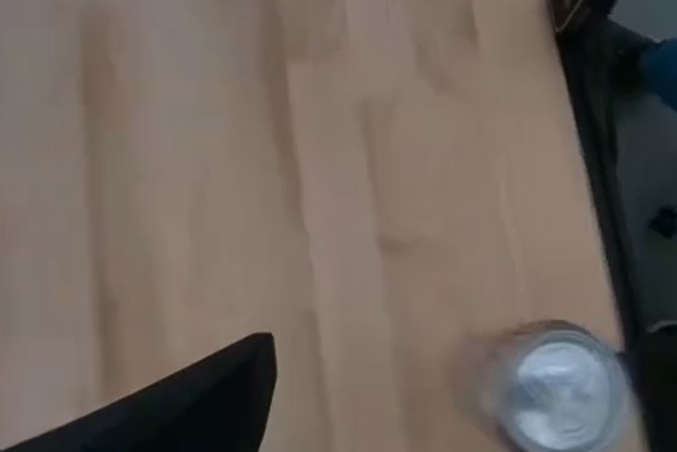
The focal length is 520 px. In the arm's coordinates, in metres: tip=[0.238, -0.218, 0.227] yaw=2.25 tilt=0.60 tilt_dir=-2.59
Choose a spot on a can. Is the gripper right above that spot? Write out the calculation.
Can: at (553, 394)
Where the gripper would land: (402, 390)
Error right in the picture ≈ 0.059 m
Error up in the picture ≈ -0.005 m
Picture right, in the arm's axes = (cos(yaw), sin(yaw)) = (cos(2.25), sin(2.25)) = (-0.628, 0.778)
Picture up, in the arm's axes = (-sin(yaw), cos(yaw)) = (-0.778, -0.628)
Move = error right × picture right + error up × picture up = 0.059 × (-0.628, 0.778) + (-0.005) × (-0.778, -0.628) = (-0.033, 0.049) m
Goal = tip + move = (0.238, -0.218) + (-0.033, 0.049) = (0.205, -0.169) m
Length of the move = √((-0.033)² + 0.049²) = 0.059 m
Lined up (within 0.02 m)? 0.059 ≥ 0.02, so no
